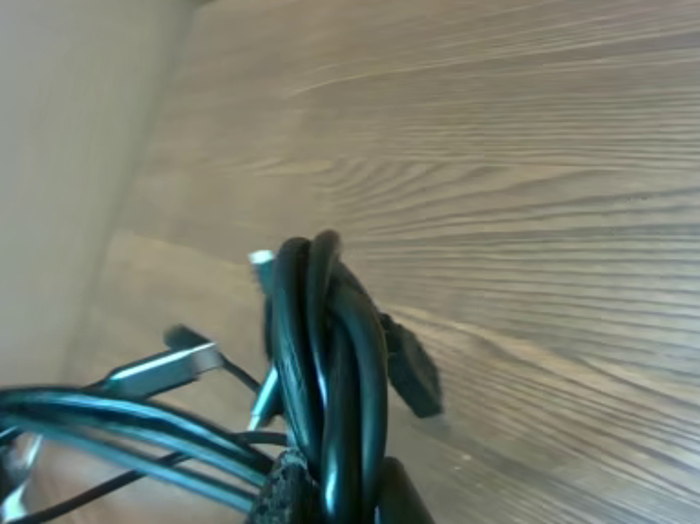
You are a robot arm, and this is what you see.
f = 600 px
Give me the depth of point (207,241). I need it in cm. 70.4 cm
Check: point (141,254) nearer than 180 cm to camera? Yes
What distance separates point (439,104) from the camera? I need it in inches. 19.7 in
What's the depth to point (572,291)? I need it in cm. 37.0 cm
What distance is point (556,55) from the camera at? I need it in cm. 43.2 cm
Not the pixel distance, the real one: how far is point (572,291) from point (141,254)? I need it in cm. 61.8 cm
